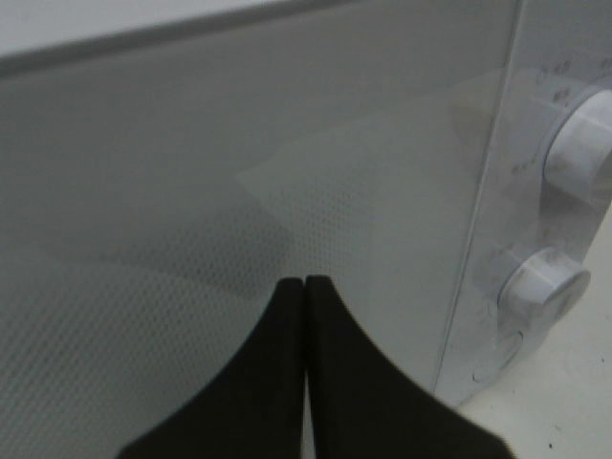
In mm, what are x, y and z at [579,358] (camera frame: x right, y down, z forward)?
(162, 88, 282)

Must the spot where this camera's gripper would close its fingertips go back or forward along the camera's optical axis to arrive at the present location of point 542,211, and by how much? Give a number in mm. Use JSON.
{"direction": "forward", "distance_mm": 41}

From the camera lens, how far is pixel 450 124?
0.402ft

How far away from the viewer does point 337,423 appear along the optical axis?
0.062 m

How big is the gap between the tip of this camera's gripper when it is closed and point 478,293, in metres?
0.089

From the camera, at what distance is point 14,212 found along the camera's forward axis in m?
0.082

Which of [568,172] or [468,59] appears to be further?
[568,172]

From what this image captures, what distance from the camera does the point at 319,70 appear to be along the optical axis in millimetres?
96

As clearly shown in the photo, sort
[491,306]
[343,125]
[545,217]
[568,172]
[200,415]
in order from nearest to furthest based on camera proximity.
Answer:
[200,415]
[343,125]
[568,172]
[545,217]
[491,306]

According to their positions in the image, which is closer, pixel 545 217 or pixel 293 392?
pixel 293 392

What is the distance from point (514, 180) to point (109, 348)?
12.1 centimetres

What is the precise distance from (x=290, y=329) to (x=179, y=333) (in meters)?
0.037

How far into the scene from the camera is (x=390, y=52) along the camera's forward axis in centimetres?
10.2

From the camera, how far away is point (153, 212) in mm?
94

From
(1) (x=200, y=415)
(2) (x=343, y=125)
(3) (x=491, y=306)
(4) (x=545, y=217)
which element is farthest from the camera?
(3) (x=491, y=306)

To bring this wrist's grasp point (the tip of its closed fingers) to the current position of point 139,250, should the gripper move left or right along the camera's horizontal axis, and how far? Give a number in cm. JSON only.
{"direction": "left", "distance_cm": 3.4}

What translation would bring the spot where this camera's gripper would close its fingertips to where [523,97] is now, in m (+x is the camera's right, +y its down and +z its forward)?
(0.057, -0.061, 0.004)

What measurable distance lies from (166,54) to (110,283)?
48mm

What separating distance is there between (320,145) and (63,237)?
5.5cm

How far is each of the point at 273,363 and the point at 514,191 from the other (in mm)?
104

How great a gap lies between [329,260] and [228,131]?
5.2 centimetres

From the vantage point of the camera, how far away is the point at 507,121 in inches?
5.04

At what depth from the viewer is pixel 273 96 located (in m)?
0.094

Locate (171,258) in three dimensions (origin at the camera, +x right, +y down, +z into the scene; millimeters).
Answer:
(-29, 11, 102)

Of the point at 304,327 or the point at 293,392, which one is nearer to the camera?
the point at 293,392

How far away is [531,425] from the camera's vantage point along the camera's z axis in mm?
254

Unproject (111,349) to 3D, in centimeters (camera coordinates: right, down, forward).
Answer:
(-4.3, 3.2, 10.7)
